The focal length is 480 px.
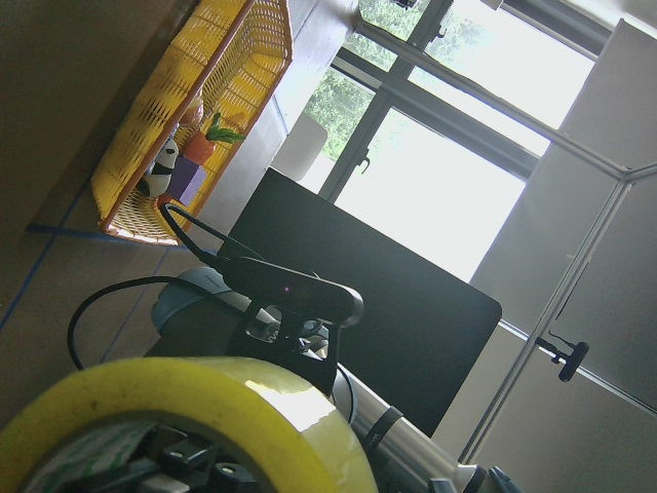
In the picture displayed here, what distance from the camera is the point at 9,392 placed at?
700 mm

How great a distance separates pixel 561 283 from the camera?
1367 millimetres

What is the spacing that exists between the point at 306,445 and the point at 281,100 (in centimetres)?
111.1

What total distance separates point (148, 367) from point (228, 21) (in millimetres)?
533

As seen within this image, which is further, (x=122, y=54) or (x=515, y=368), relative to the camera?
(x=515, y=368)

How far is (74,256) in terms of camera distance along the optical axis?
661 millimetres

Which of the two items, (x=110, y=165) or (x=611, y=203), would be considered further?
(x=611, y=203)

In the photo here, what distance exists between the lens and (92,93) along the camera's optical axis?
0.514m

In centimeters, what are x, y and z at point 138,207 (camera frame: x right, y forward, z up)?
(-29.4, 73.5, 6.4)

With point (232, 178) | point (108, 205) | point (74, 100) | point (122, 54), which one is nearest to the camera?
point (74, 100)

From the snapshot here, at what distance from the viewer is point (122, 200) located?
55.4 cm

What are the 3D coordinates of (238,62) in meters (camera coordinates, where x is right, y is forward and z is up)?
(-0.151, 0.799, 0.313)

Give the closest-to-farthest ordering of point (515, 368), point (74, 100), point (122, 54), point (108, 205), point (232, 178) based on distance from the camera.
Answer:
point (74, 100) < point (122, 54) < point (108, 205) < point (232, 178) < point (515, 368)

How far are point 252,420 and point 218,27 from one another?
0.556m

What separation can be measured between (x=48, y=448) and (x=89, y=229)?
573mm

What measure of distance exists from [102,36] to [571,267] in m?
1.312

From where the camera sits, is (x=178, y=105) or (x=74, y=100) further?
(x=178, y=105)

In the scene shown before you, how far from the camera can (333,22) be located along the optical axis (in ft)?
3.952

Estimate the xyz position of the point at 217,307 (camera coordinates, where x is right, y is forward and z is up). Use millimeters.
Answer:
(-107, 457, -56)

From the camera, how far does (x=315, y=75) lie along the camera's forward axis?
4.393ft

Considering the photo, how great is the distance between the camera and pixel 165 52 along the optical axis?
1.945 ft

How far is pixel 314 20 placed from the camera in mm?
1063

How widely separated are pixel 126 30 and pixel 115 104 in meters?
0.090
